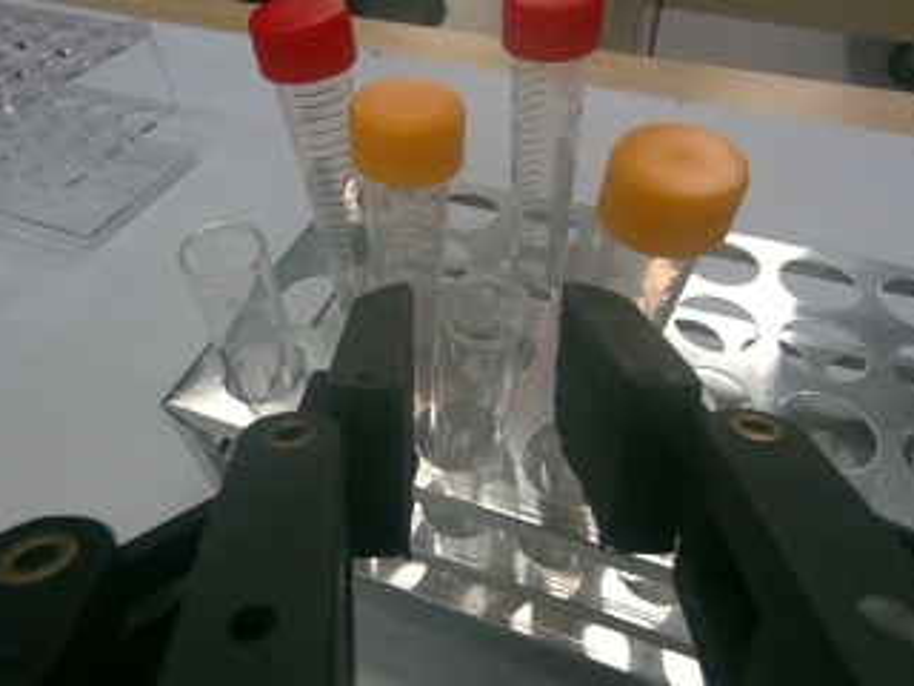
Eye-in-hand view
Query: In which direction, left or right, would the test tube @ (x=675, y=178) need to slide to be horizontally centred in this wrist-camera image?
Result: left
Query: In the wrist camera image, does the test tube need to be moved right or left to be at the red cap @ (x=301, y=30)?
Result: left
Query: Is the test tube narrower than 0.9 centimeters or not?
Result: No.
Query: Image-space vertical direction needed to move the test tube onto the red cap @ (x=301, y=30): up or down?
Result: up
